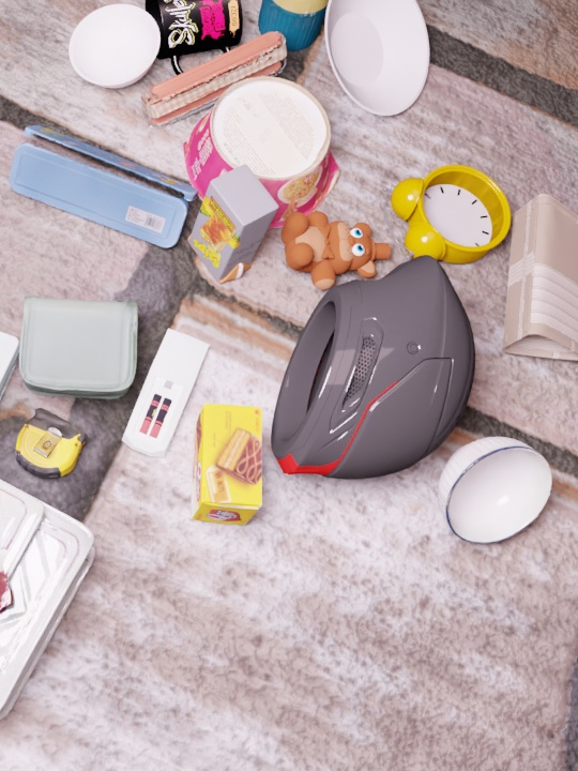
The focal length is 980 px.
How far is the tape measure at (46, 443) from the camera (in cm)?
101.4
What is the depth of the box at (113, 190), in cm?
112.5
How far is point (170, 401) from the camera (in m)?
1.04
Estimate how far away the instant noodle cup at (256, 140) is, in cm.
113.6
